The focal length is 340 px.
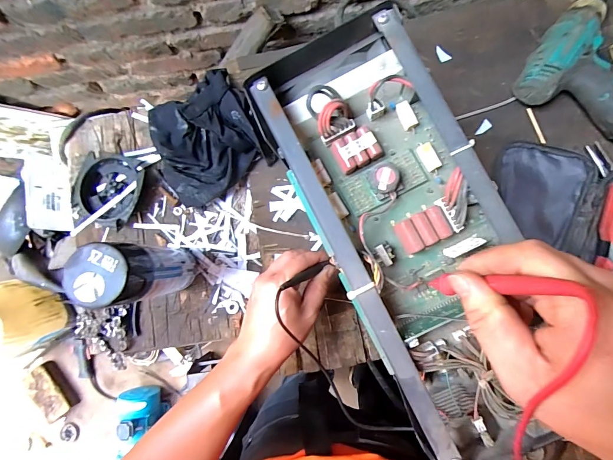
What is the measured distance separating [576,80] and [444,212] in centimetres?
33.0

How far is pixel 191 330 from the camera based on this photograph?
1.565 feet

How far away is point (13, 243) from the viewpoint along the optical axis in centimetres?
109.3

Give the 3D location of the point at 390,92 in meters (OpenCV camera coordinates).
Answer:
(0.070, -0.115, 0.281)

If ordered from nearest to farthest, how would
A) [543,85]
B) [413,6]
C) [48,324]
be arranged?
[543,85] → [413,6] → [48,324]

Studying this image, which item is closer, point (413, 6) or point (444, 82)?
point (444, 82)

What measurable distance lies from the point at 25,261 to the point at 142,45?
38.08 inches

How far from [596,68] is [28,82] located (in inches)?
37.71

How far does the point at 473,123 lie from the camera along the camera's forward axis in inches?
18.13

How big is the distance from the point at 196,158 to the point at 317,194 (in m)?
0.268

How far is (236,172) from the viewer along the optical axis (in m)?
0.458

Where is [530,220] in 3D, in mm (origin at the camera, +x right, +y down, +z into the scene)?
(286, -12, 428)

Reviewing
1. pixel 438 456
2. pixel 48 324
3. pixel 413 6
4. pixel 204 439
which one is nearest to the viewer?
pixel 438 456

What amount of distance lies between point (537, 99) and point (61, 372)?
1.749 metres

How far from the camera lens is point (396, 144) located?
27.9 centimetres

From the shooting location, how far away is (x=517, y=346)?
16.7cm

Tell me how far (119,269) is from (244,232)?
0.208m

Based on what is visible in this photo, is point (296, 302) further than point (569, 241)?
No

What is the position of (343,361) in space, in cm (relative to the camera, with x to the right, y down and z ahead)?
(4.8, 17.2, 43.7)

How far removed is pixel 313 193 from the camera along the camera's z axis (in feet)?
0.805

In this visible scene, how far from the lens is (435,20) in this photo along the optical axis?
1.518 feet

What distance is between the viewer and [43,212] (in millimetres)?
952

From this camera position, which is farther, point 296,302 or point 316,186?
point 296,302
